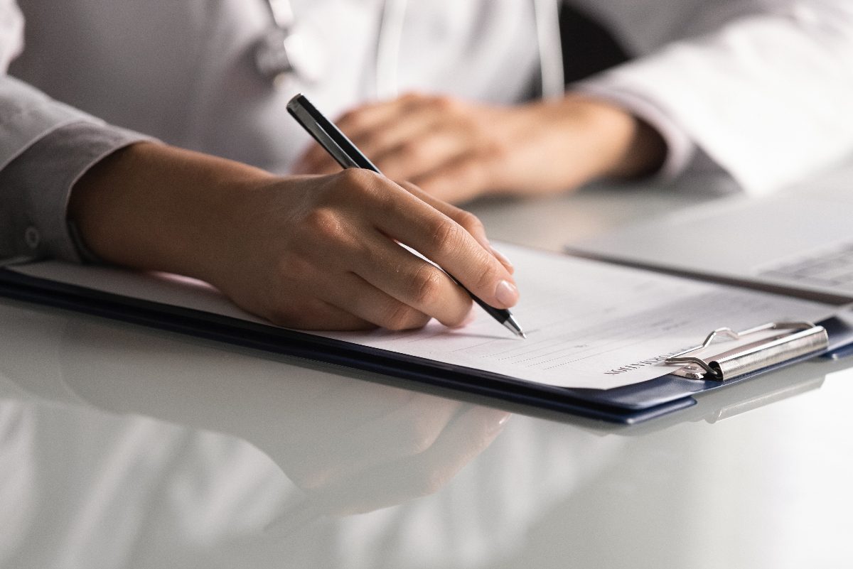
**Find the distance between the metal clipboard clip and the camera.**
around 611 mm

